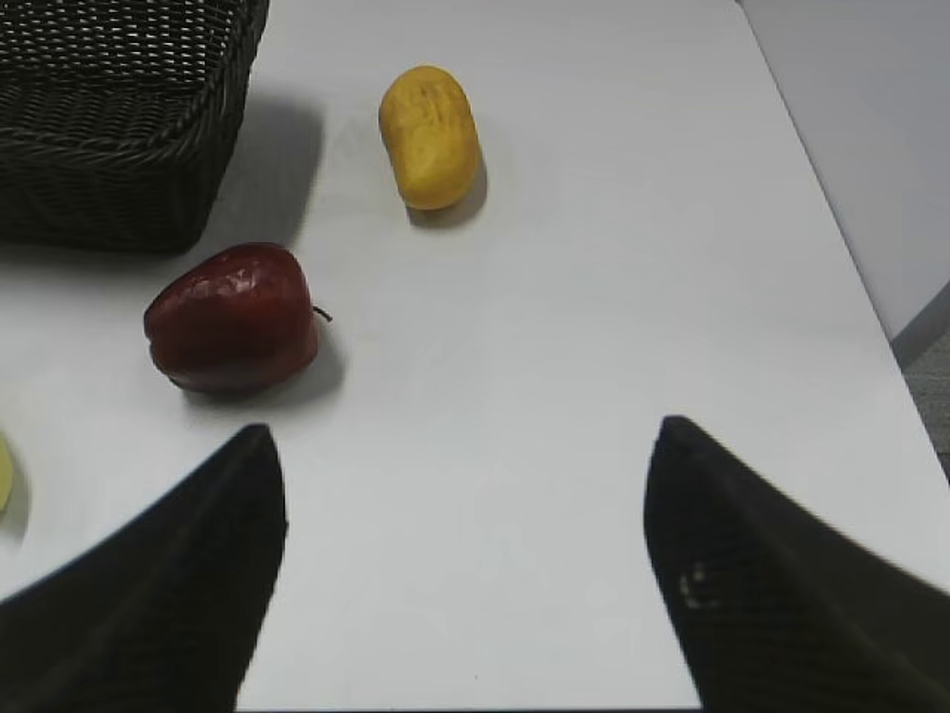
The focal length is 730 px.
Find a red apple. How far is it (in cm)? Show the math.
Pixel: (233, 320)
Edges: (158, 368), (308, 286)
Size in the image = √((308 − 158)² + (368 − 286)²) = 171 px
Real size ≈ 8.1 cm
Distance from the camera = focal length × real size / size in the image = 730 × 8.1 / 171 = 34.6 cm
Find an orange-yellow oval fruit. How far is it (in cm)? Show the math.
Pixel: (429, 135)
Edges: (386, 148), (474, 126)
Size in the image = √((474 − 386)² + (148 − 126)²) = 91 px
Real size ≈ 5.7 cm
Distance from the camera = focal length × real size / size in the image = 730 × 5.7 / 91 = 45.7 cm
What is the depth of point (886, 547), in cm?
34.6
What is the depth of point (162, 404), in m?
0.38
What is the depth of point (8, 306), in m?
0.41
